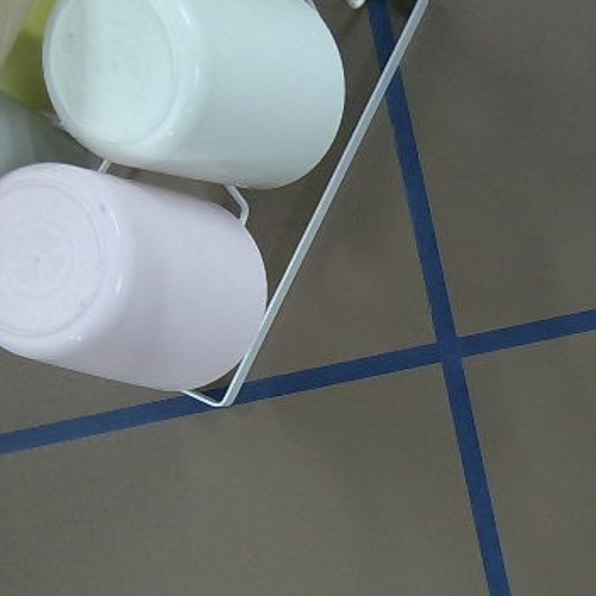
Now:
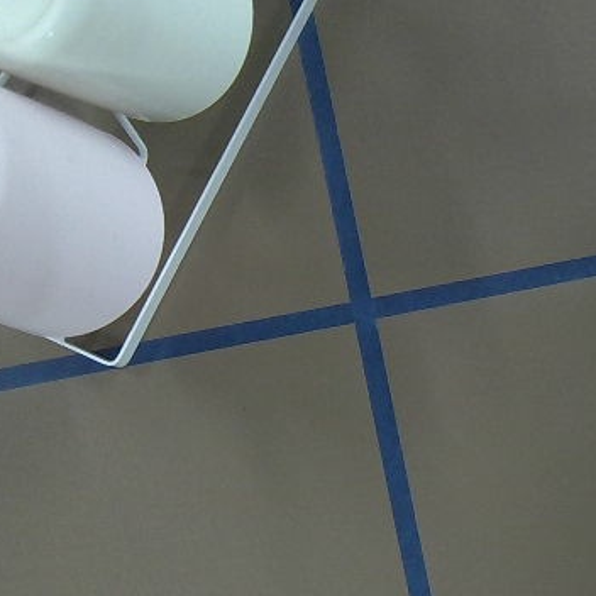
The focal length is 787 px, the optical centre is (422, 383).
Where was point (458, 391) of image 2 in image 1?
[542, 427]
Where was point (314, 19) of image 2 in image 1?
[400, 74]
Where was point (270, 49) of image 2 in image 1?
[359, 104]
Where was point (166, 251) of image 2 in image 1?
[267, 305]
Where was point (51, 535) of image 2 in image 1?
[166, 562]
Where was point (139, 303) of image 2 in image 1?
[244, 353]
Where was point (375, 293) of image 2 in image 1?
[460, 333]
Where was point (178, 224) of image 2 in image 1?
[276, 277]
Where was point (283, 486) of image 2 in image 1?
[376, 518]
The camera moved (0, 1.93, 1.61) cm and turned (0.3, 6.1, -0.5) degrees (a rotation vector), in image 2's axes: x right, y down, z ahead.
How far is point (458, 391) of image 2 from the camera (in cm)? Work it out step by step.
Same point in image 1: (542, 427)
Lens distortion: small
Corrected for the turn = (542, 427) rotated by (-0.3, -6.1, 0.5) degrees = (457, 431)
Parallax in y = 431 − 391 = 40 px
Pixels from centre = 431 − 383 = 48 px
Depth = (focal length × move down − pixels from centre × move ahead) ÷ parallax = (787 × 1.93 − 48 × 1.61) ÷ 40 = (1518.91 − 77.28) ÷ 40 = 1441.63 ÷ 40 = 36.0 cm
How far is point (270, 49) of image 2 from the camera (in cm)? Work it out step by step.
Same point in image 1: (359, 104)
Lens distortion: small
Corrected for the turn = (359, 104) rotated by (-0.3, -6.1, 0.5) degrees = (276, 104)
Parallax in y = 104 − 49 = 55 px
Pixels from centre = 104 − 383 = -279 px
Depth = (focal length × move down − pixels from centre × move ahead) ÷ parallax = (787 × 1.93 − (-279) × 1.61) ÷ 55 = (1518.91 − (-449.19)) ÷ 55 = 1968.1 ÷ 55 = 35.8 cm
